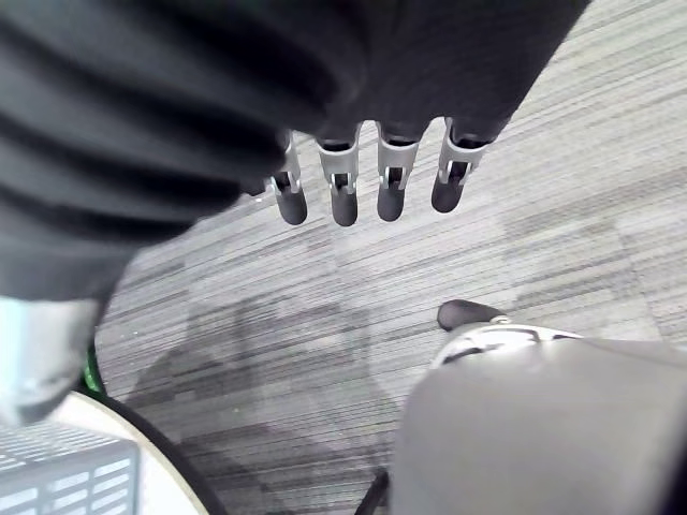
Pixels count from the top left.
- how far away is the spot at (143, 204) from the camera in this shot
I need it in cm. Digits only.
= 6.4
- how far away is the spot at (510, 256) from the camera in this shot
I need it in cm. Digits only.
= 51.6
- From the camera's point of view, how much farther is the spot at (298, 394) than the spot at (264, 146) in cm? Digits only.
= 51.7
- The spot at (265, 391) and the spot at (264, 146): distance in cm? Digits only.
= 60.3
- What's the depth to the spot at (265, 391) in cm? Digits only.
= 60.3
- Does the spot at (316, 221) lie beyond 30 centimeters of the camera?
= yes
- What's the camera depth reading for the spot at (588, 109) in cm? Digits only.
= 50.8
